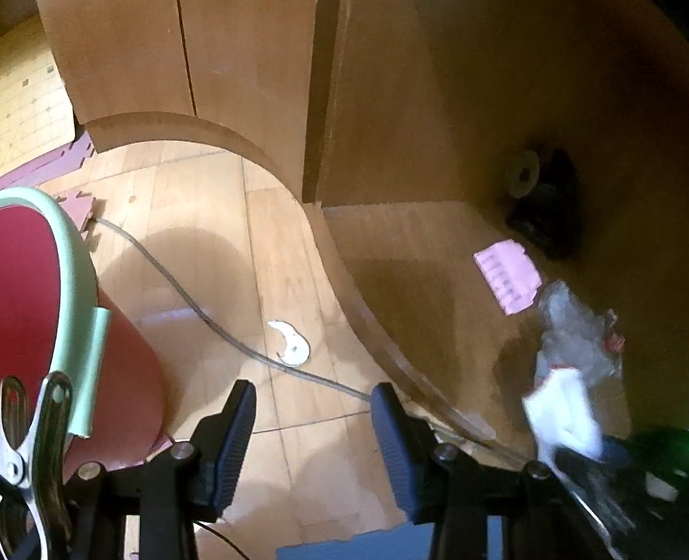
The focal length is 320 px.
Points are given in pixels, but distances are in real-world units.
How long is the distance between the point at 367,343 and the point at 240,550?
29.8 centimetres

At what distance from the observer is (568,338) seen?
0.941 feet

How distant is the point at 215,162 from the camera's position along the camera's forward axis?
529 millimetres

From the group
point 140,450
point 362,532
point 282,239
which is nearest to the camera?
point 140,450

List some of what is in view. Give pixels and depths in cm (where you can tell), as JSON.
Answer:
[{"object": "metal spring clip", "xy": [36, 474]}, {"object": "thin grey cable", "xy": [198, 311]}, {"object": "white crescent-shaped scrap", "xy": [290, 345], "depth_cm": 39.3}, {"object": "glove", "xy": [564, 410], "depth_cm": 17.3}]

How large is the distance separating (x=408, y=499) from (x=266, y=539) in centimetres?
33.5

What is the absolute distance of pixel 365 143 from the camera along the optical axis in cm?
28.4

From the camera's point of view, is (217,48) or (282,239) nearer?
(217,48)

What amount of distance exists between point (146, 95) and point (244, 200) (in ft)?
0.86

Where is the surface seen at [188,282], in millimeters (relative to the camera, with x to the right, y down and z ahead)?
(-215, 1, 409)

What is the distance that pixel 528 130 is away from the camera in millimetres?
293

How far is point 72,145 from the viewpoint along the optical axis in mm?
517

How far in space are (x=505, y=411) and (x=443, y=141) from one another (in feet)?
0.91

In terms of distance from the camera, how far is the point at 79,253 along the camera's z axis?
144mm

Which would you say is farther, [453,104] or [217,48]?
[217,48]

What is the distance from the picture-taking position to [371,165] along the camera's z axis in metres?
0.31

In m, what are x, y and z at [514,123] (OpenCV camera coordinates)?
(0.187, -0.170, 0.284)

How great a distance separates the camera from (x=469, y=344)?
30.1 centimetres
